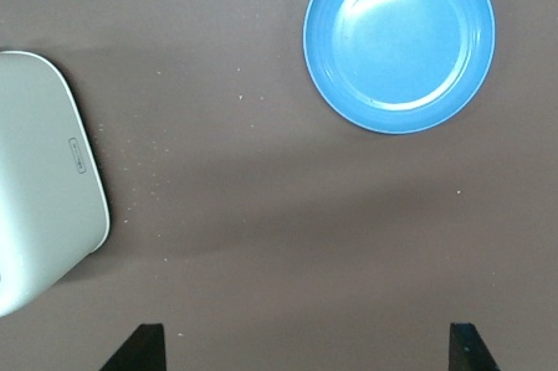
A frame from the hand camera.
- If the white toaster were reflected across the gripper in the camera view, which side of the gripper would it end up on, right or left?
- Right.
- If the gripper swept sideways toward the white toaster, which of its sides, right or left, would the gripper reach last, as seen from the camera?
- Left.
